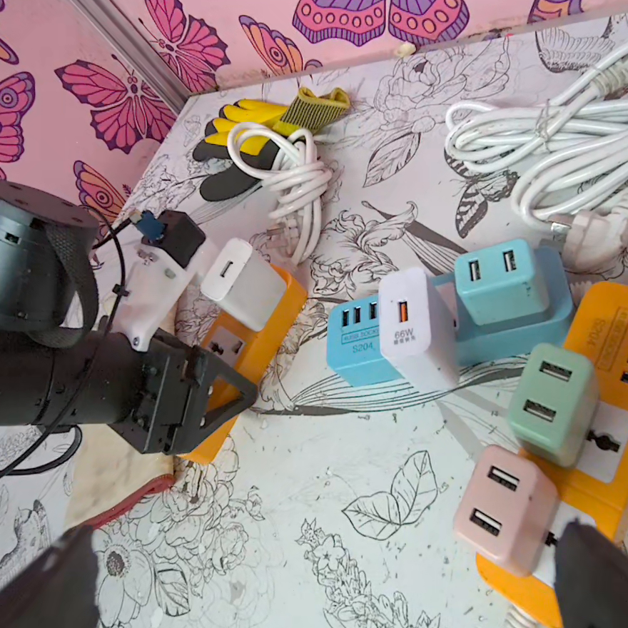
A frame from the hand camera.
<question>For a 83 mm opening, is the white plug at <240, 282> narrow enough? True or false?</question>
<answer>True</answer>
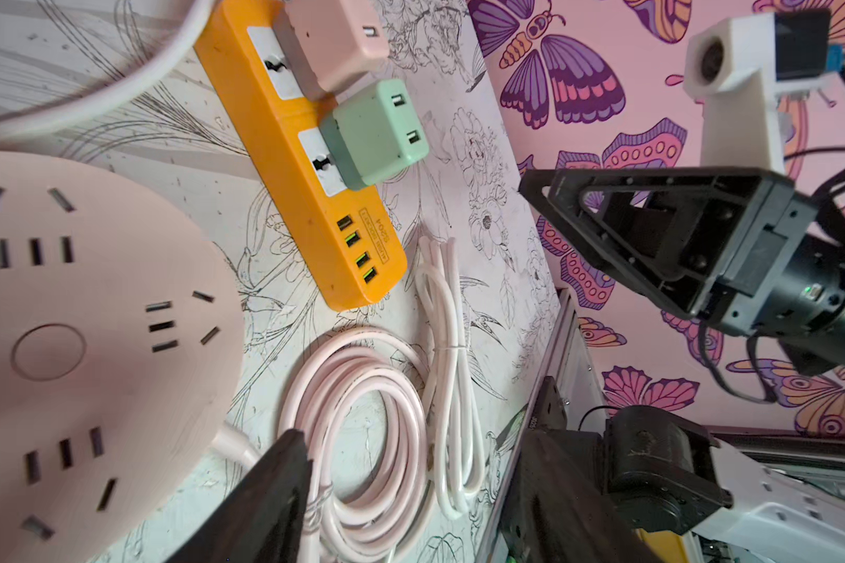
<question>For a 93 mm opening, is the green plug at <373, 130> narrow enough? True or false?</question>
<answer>True</answer>
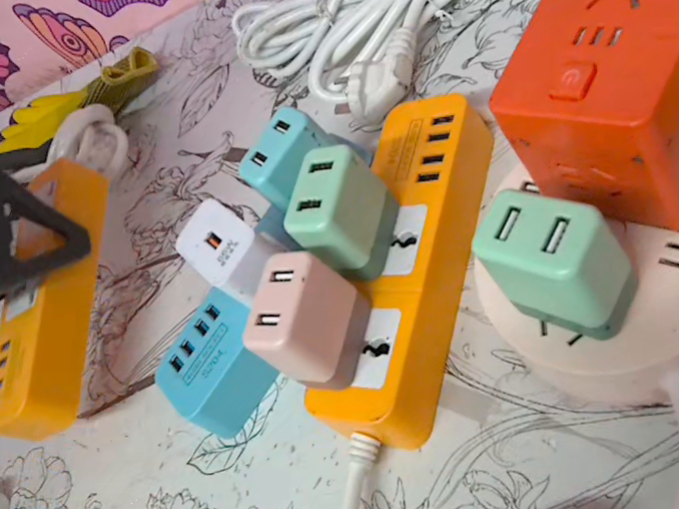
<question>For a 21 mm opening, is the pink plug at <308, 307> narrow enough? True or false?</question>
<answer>False</answer>
